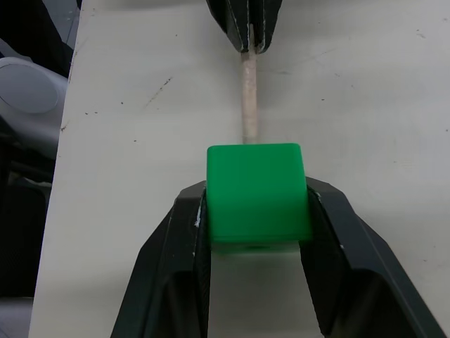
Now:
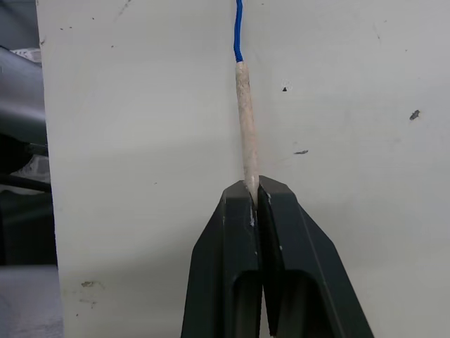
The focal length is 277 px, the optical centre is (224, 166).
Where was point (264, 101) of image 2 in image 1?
hidden
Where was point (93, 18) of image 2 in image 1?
[122, 101]
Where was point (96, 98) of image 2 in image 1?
[105, 206]
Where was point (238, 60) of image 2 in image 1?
moved
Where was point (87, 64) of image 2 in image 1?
[104, 160]
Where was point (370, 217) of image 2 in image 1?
out of view
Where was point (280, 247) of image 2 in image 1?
on the gripper
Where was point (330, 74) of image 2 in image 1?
[400, 215]
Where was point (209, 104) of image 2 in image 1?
hidden
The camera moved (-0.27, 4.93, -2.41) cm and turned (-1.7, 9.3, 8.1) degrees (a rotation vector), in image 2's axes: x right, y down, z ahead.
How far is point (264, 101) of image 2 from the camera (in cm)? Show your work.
In image 1: hidden, so can't triangulate
Depth ≈ 12.1 cm
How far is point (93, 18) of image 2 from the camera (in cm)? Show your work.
In image 1: (122, 101)
Lens distortion: small
With the camera's turn undone = (122, 101) rotated by (1.7, -9.3, -8.1) degrees = (57, 106)
Parallax in y = 106 - 18 = 88 px
Pixels from centre = 106 - 166 = -60 px
Depth = (focal length * move down - pixels from centre * move ahead) / parallax = (277 * 4.93 - (-60) * (-2.41)) / 88 = (1365.61 - 144.6) / 88 = 1221.01 / 88 = 13.9 cm
